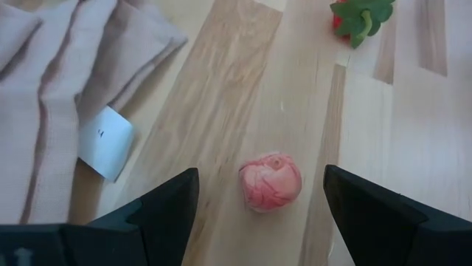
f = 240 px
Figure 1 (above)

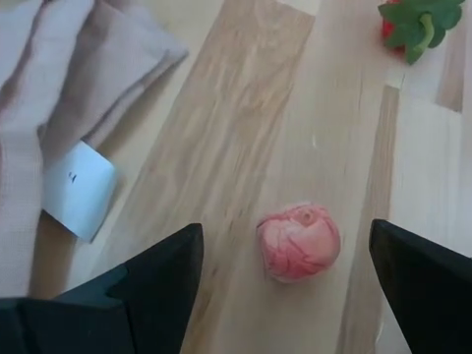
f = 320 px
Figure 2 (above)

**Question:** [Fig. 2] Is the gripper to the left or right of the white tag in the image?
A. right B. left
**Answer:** A. right

